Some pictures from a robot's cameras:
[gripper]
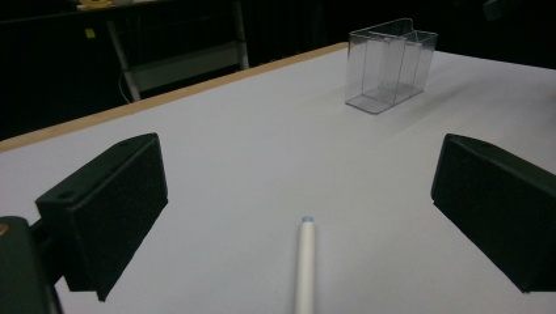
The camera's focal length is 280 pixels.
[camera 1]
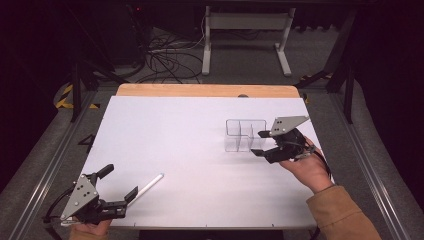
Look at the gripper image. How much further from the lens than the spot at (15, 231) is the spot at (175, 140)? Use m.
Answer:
0.324
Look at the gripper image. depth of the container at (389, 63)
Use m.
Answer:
0.360
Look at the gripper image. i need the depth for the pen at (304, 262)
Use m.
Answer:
0.200
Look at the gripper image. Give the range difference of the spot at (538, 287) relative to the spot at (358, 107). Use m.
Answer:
-0.353
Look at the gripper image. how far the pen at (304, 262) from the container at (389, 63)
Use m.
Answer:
0.280
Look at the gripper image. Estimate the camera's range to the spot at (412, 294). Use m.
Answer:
0.186
